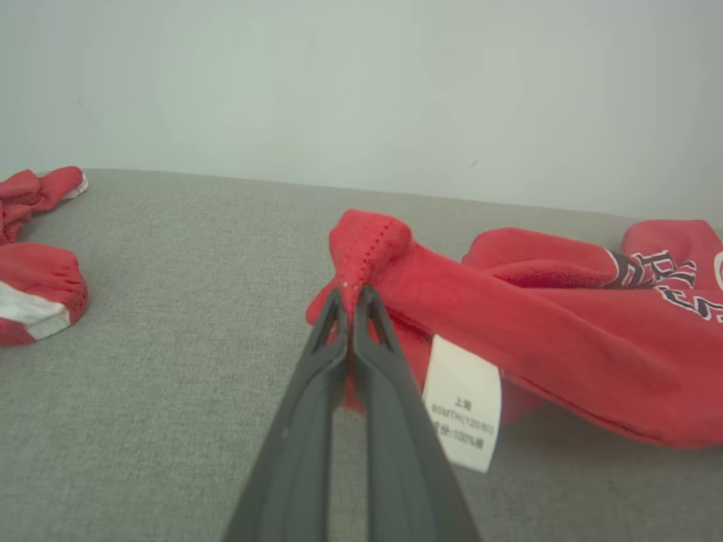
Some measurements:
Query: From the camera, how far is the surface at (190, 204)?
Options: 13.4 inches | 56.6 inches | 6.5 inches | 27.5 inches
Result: 13.4 inches
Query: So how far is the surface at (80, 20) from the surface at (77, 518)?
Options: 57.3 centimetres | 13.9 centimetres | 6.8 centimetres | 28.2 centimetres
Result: 57.3 centimetres
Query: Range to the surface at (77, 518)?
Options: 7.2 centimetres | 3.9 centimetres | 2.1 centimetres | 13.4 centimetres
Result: 13.4 centimetres
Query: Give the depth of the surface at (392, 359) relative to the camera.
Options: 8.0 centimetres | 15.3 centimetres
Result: 8.0 centimetres
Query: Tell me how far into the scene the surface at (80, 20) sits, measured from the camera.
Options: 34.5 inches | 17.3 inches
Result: 17.3 inches
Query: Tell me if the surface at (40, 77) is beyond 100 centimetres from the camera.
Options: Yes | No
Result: No
